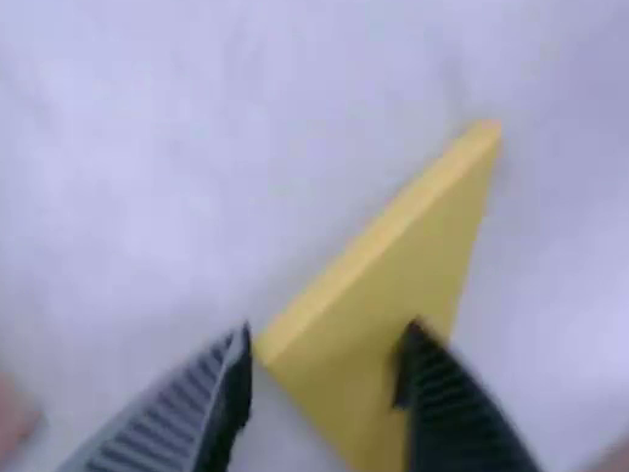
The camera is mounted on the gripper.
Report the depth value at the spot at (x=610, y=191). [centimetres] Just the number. 11.8
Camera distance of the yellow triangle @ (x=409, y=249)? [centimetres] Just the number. 11.7
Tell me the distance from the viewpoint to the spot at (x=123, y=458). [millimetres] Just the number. 85
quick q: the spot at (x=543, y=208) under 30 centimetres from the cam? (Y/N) Y.
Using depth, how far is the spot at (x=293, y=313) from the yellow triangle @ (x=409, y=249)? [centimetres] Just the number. 2.9
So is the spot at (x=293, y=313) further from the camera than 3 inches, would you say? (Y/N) Y.
